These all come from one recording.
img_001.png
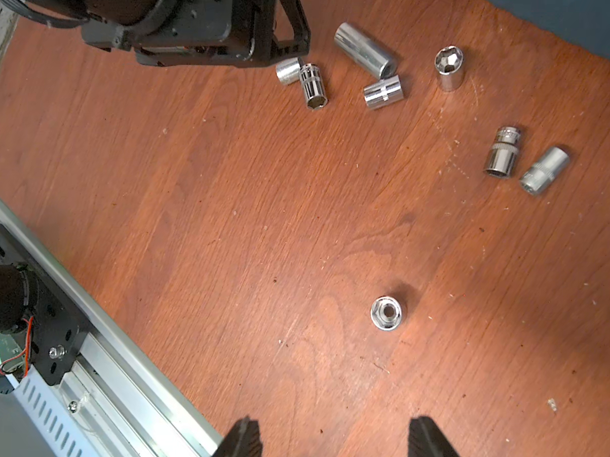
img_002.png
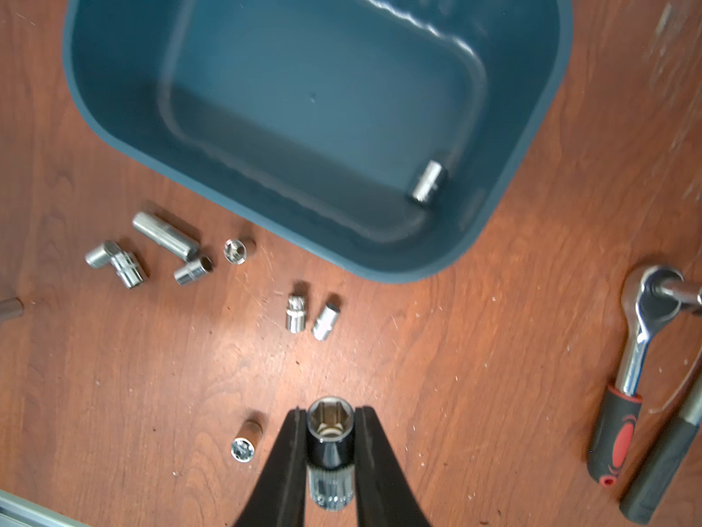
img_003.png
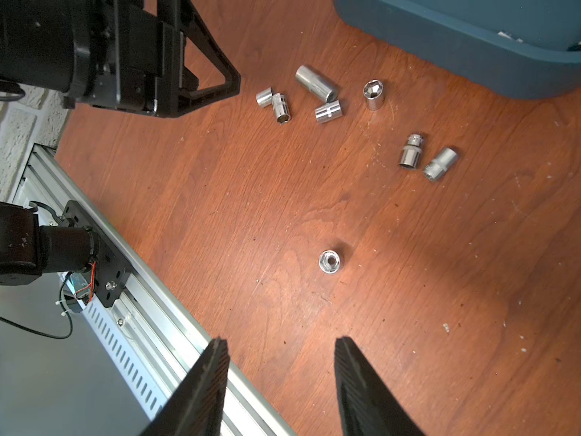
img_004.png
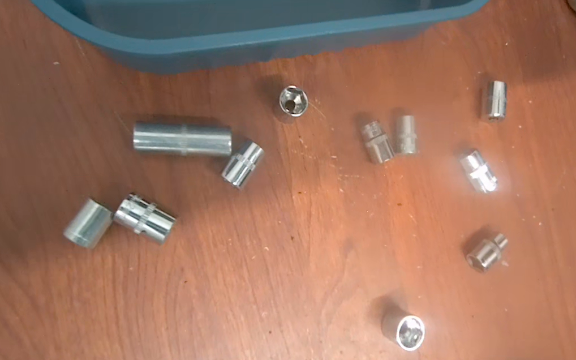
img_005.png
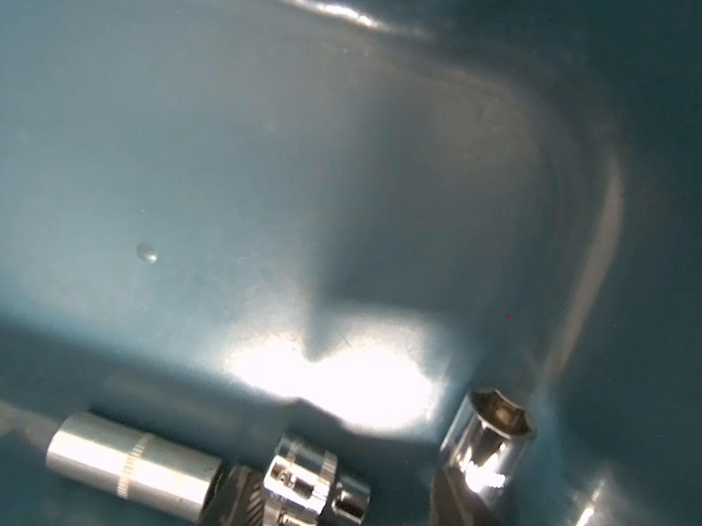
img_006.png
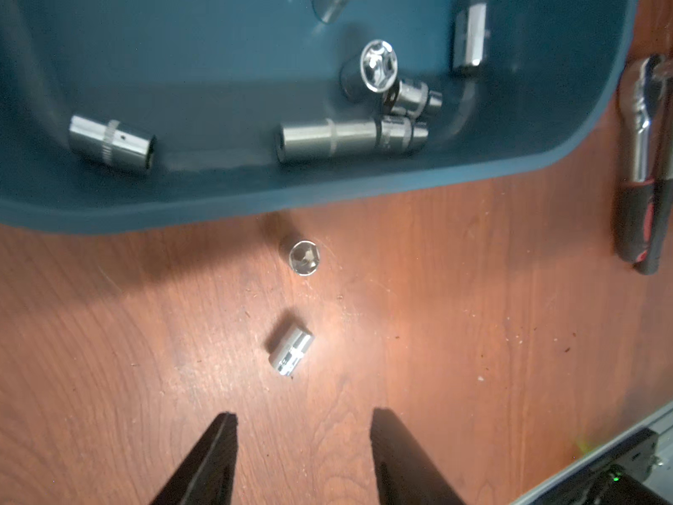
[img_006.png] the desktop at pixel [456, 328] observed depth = 223 mm
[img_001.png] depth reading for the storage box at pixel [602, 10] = 146 mm
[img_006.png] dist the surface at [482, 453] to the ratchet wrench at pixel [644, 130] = 281 mm
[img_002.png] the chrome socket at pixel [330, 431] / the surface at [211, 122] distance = 215 mm
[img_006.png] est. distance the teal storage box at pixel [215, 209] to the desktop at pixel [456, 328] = 202 mm
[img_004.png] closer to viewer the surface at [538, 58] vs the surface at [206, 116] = the surface at [206, 116]
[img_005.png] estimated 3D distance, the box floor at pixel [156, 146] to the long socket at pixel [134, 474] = 86 mm
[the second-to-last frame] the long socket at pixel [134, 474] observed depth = 122 mm
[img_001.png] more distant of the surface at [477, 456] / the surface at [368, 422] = the surface at [368, 422]
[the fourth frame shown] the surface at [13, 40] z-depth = 218 mm
